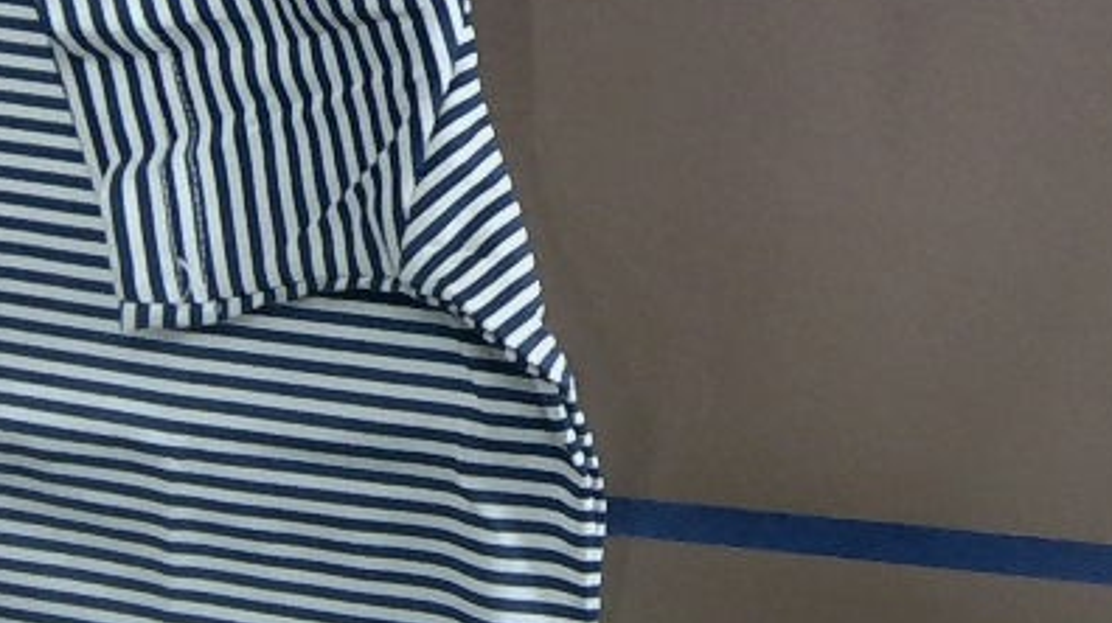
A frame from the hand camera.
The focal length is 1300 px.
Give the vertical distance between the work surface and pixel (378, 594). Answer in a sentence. Pixel (378, 594) is 0.0 cm above the work surface.
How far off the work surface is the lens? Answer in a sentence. The lens's height over the work surface is 31.4 cm.
